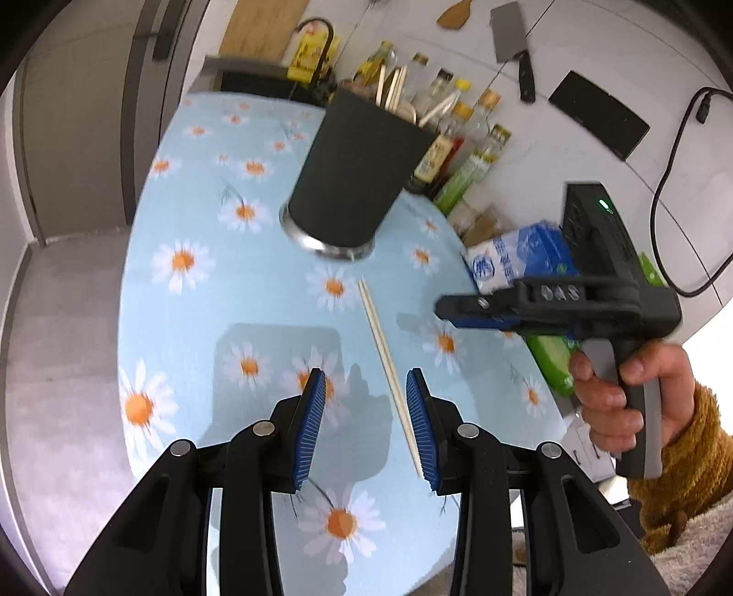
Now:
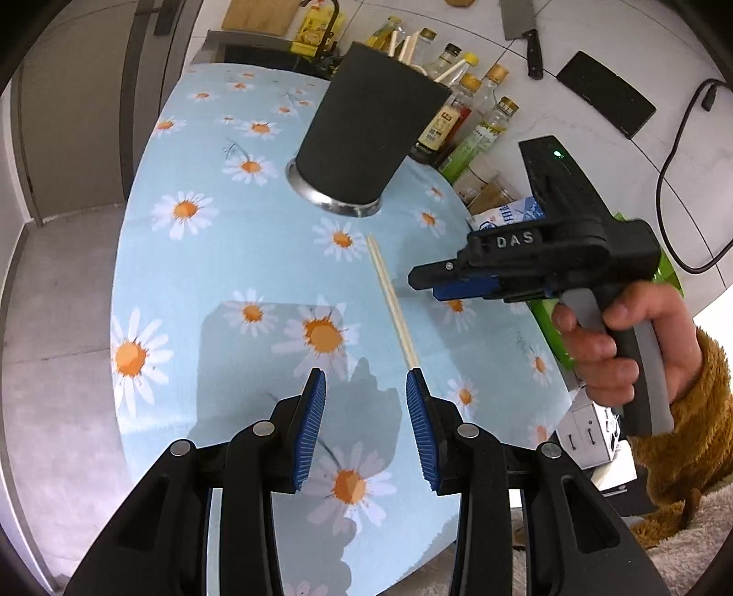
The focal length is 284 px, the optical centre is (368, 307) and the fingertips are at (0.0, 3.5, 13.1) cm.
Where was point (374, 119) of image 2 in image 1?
[363, 168]
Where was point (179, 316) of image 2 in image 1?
[182, 367]
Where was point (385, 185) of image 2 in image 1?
[376, 229]
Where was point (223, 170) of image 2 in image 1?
[218, 217]
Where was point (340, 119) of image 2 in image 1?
[329, 168]
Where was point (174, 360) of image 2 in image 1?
[181, 412]
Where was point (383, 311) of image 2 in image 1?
[374, 357]
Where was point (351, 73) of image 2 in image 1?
[340, 120]
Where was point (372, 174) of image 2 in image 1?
[363, 220]
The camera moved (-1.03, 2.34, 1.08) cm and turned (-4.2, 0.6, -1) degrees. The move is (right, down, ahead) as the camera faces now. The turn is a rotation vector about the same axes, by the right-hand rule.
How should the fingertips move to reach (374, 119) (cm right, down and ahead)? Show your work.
In image 1: (363, 168)
Lens distortion: too large to triangulate
Depth ~ 20.4 cm
Right of the camera ~ 0.5 cm
Down from the camera ~ -16.0 cm
Offset = (right, down, depth) - fingertips = (0.5, -16.0, 20.4) - (0.0, 3.5, 13.1) = (0.5, -19.5, 7.3) cm
Between the fingers? no
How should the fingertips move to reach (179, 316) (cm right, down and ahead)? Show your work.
In image 1: (182, 367)
Lens distortion: too large to triangulate
Depth ~ 15.6 cm
Right of the camera ~ -12.4 cm
Down from the camera ~ 0.6 cm
Offset = (right, down, depth) - fingertips = (-12.4, 0.6, 15.6) - (0.0, 3.5, 13.1) = (-12.4, -2.9, 2.5) cm
Between the fingers? no
